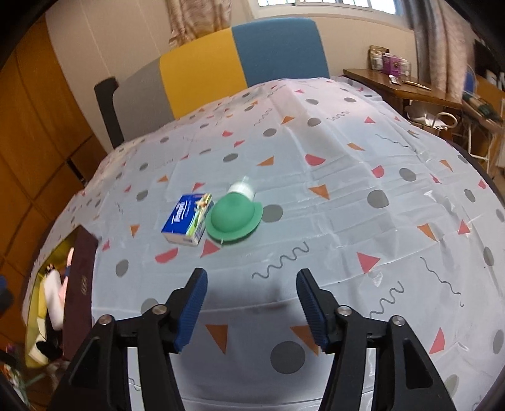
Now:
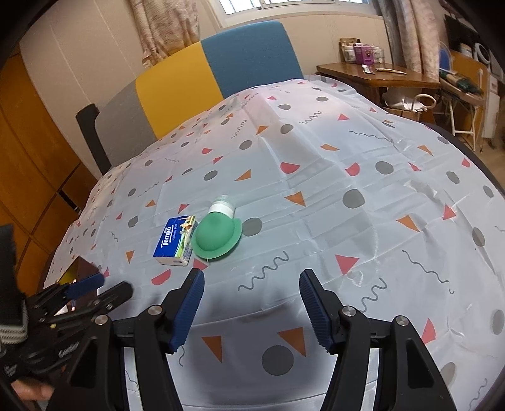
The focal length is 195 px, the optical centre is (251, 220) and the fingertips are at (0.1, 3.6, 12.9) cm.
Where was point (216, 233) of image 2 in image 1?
[234, 214]
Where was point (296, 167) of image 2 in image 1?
[321, 160]
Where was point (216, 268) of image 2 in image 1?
[230, 252]
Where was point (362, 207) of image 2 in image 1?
[386, 209]
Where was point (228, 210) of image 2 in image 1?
[249, 193]
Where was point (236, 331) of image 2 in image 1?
[245, 322]
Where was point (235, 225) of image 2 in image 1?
[255, 208]
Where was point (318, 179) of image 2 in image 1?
[343, 175]
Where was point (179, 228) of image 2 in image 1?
[194, 205]
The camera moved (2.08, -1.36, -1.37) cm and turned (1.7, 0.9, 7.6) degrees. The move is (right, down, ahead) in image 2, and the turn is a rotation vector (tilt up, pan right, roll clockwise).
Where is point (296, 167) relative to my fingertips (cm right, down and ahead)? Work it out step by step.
Same point in image 1: (321, 160)
Lens distortion: too large to triangulate
Depth by eye ~ 30.0 cm
Right of the camera ~ 7.3 cm
Down from the camera ~ -8.6 cm
From the fingertips = (right, down, depth) - fingertips = (7.3, -8.6, 30.0) - (0.1, 3.6, 12.9) = (7.2, -12.2, 17.1) cm
Would the fingertips close on that exact spot? no
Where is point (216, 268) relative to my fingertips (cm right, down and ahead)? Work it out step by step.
Same point in image 1: (230, 252)
Lens distortion: small
With the camera's turn undone = (230, 252) rotated by (-1.7, -0.9, -7.6) degrees = (232, 261)
Disparity in x = 232 - 216 = 16 px
Pixels from centre = 232 - 251 = -19 px
Depth = (focal length * move right - pixels from centre * move ahead) / disparity = (195 * 2.08 - (-19) * (-1.37)) / 16 = (405.6 - 26.03) / 16 = 379.57 / 16 = 23.7 cm
Right of the camera = (x - centre x) * depth / focal length = (216 - 251) * 23.7 / 195 = -4.3 cm
Down from the camera = (y - centre y) * depth / focal length = (268 - 220) * 23.7 / 195 = 5.8 cm
From the fingertips = (right, down, depth) - fingertips = (-4.3, 5.8, 23.7) - (0.1, 3.6, 12.9) = (-4.4, 2.2, 10.8) cm
Would the fingertips close on that exact spot? no
